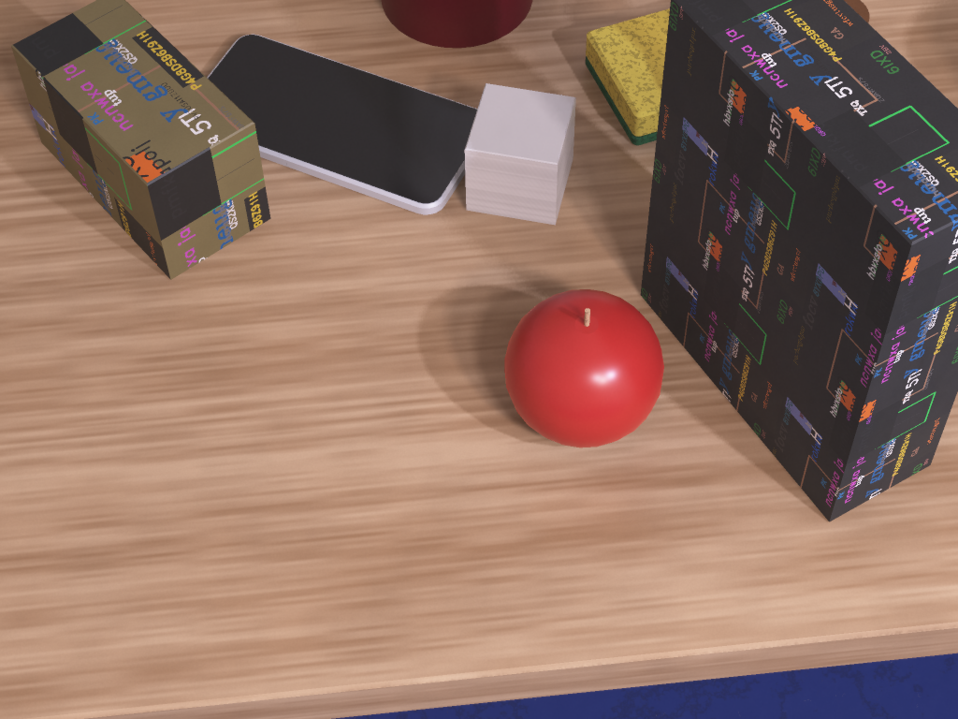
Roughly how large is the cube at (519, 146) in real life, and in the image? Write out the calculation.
Physical size ≈ 6.5 cm
Edge pixels: (508, 216), (529, 90)
Size in the image = sqrt((529 - 508)^2 + (216 - 90)^2) = 128 px
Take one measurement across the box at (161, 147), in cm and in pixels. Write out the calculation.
Physical size ≈ 14.4 cm
Edge pixels: (47, 26), (243, 234)
Size in the image = sqrt((243 - 47)^2 + (234 - 26)^2) = 286 px
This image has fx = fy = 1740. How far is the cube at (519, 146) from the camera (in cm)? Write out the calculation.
Depth = focal length * physical size / size in the image = 1740 * 6.5 / 128 = 88.4 cm
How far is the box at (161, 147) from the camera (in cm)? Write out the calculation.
Depth = focal length * physical size / size in the image = 1740 * 14.4 / 286 = 87.6 cm
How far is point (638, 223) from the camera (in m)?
0.90
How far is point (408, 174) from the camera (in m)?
0.91
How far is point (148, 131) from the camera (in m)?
0.84
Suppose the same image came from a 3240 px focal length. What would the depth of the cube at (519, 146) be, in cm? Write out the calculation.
Depth = focal length * physical size / size in the image = 3240 * 6.5 / 128 = 164.5 cm
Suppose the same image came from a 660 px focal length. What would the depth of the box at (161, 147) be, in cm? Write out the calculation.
Depth = focal length * physical size / size in the image = 660 * 14.4 / 286 = 33.2 cm
